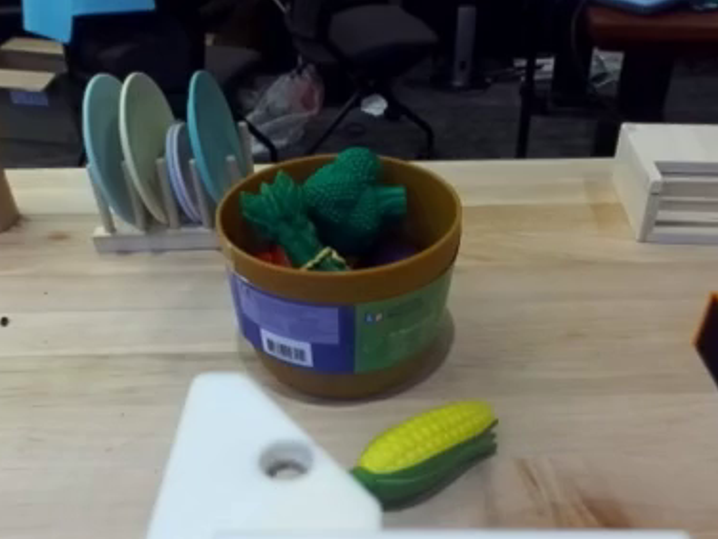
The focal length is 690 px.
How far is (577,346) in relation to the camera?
0.440 meters

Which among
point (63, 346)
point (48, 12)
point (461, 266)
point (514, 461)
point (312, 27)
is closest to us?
point (514, 461)

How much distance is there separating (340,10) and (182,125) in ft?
7.516

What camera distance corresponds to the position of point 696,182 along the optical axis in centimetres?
52.1

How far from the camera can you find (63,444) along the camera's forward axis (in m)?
0.385

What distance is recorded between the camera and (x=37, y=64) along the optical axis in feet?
9.216

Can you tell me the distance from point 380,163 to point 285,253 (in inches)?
3.68

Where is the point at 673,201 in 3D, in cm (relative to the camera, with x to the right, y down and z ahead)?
(24.2, -5.2, 52.9)

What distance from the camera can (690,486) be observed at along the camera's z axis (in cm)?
34.8

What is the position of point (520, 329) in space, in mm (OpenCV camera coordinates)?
(107, 40, 455)

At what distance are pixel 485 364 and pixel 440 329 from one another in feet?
0.138

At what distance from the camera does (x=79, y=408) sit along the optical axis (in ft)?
1.342

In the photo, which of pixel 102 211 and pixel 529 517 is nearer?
pixel 529 517

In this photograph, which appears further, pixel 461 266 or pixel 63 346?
pixel 461 266

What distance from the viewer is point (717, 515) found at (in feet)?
1.092

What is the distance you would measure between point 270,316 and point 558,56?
2877mm

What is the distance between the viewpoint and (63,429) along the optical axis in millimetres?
395

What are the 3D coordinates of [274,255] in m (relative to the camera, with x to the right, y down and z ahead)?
(-0.050, -0.008, 0.412)

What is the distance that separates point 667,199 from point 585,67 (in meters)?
2.503

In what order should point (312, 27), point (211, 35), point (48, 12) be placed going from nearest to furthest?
point (48, 12) → point (312, 27) → point (211, 35)

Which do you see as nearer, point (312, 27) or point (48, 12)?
point (48, 12)

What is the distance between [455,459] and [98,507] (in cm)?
18.1

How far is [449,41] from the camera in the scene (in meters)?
3.179
